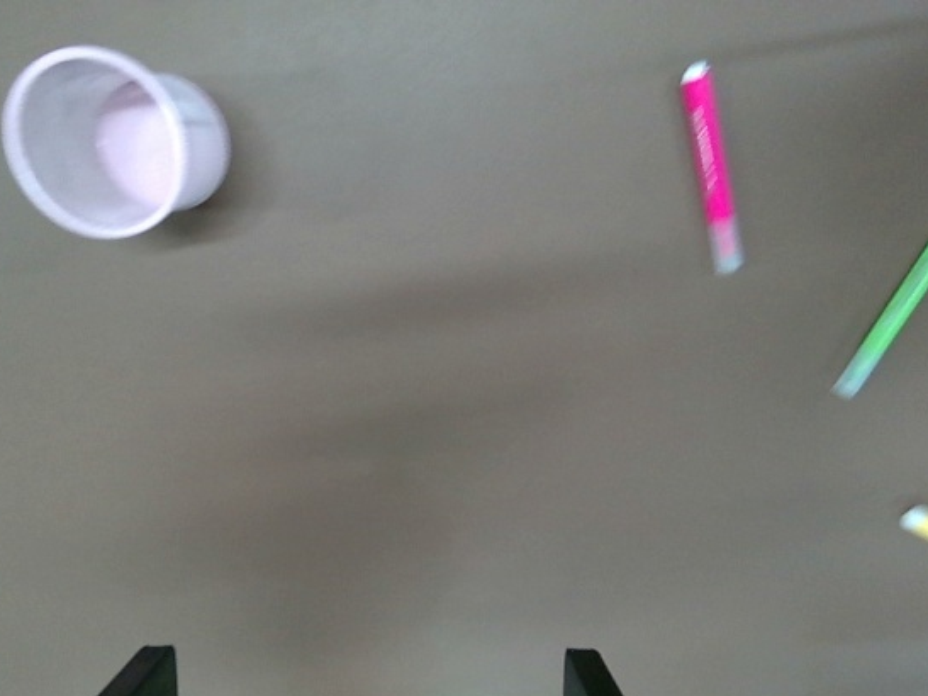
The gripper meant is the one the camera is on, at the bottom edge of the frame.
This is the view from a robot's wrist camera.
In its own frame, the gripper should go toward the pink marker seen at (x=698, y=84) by 185 mm to the right and 244 mm up.
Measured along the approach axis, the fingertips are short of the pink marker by 260 mm.
